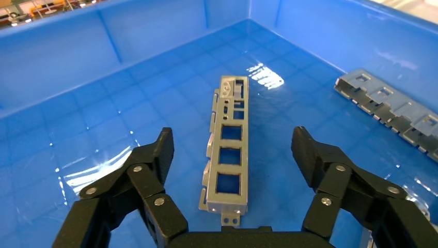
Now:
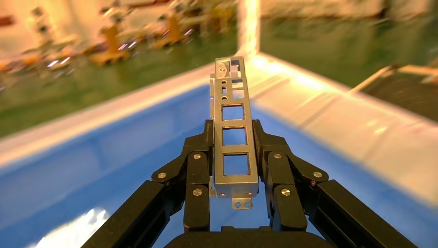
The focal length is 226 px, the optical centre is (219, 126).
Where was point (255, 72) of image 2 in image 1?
out of view
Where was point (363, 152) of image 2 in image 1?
out of view
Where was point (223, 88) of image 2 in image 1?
moved
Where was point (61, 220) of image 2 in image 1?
[70, 118]
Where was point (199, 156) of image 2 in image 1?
on the gripper
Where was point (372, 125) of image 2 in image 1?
out of view
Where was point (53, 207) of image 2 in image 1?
[62, 105]
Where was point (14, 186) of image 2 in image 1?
[13, 73]
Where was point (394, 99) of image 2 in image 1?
out of view
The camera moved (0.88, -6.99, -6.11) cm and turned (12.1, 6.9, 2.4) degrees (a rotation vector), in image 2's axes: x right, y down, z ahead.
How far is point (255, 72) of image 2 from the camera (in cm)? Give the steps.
In image 1: out of view, so can't triangulate
Estimated depth ≈ 59.2 cm
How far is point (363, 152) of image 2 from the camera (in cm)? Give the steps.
In image 1: out of view, so can't triangulate
Estimated depth ≈ 37.2 cm
